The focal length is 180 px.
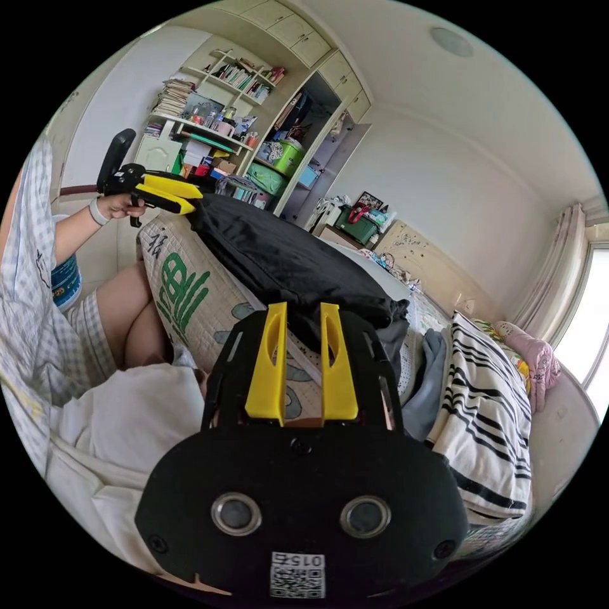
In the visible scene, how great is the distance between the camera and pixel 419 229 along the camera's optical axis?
207.5 centimetres

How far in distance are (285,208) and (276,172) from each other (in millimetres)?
813

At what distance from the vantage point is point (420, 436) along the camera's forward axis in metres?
0.157

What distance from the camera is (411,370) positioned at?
278 mm

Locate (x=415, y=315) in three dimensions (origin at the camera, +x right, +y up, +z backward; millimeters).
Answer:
(423, -33, -610)

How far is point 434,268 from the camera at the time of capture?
2.052 metres

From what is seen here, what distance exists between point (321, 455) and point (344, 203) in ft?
8.724

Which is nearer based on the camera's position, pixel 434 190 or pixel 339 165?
pixel 434 190

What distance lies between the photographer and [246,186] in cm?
148.8

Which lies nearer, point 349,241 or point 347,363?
point 347,363

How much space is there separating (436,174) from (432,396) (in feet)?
9.974

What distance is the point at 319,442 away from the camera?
4.5cm

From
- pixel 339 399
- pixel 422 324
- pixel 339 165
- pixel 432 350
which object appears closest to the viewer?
pixel 339 399

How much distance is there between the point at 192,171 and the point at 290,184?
4.392 ft

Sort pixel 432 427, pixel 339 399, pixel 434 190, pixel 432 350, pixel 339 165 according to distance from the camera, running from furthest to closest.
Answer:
1. pixel 339 165
2. pixel 434 190
3. pixel 432 350
4. pixel 432 427
5. pixel 339 399

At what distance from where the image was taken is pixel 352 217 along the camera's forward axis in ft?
7.195

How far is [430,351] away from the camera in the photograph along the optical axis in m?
0.333

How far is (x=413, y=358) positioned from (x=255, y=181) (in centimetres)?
259.7

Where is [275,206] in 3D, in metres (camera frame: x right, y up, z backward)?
(-0.455, 1.546, -2.489)

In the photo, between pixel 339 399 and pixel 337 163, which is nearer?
pixel 339 399

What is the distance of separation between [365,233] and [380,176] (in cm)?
105.2

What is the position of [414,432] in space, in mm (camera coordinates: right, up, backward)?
(135, -154, -163)

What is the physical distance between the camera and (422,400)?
0.658 ft
